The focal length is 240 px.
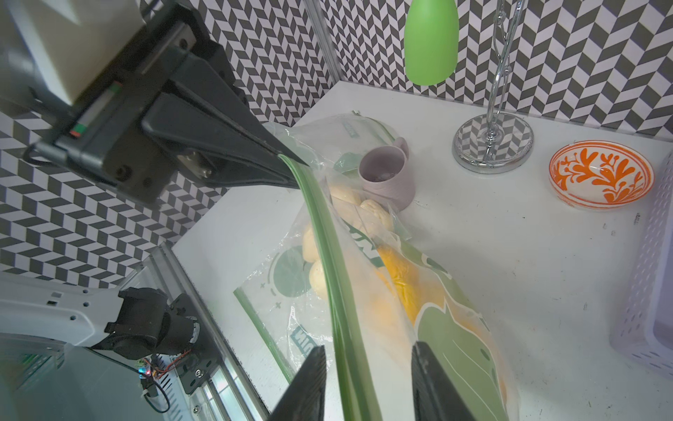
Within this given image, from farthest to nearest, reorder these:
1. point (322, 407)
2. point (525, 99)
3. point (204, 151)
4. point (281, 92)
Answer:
point (281, 92) > point (525, 99) > point (204, 151) > point (322, 407)

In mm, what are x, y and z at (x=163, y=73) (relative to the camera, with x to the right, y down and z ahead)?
(-89, -65, 113)

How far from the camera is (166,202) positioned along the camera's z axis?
23.52 inches

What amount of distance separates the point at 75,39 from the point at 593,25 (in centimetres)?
57.5

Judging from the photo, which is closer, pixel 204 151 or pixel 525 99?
pixel 204 151

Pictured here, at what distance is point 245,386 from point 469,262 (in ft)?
1.333

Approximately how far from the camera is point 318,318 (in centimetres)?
40.0

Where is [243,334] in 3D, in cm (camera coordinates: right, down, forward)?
(-19.2, 19.6, 42.5)

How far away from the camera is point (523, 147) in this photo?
436mm

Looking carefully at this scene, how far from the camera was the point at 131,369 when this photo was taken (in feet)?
1.465

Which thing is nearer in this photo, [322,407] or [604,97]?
[322,407]

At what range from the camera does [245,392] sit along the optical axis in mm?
375

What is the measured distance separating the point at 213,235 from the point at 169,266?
0.125 metres

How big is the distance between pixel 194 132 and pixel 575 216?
19.30 inches

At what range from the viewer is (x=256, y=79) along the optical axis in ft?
2.122

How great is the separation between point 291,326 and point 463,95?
59.8 centimetres

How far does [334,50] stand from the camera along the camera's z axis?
74.4 cm

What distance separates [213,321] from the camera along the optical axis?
1.503 ft

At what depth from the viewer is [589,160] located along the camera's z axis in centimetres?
36.4

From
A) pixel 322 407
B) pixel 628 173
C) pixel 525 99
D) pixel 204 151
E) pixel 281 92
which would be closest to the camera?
pixel 322 407

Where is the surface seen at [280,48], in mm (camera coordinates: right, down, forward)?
(-193, -440, 655)

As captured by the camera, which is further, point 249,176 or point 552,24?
point 552,24

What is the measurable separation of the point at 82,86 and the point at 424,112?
0.614 metres
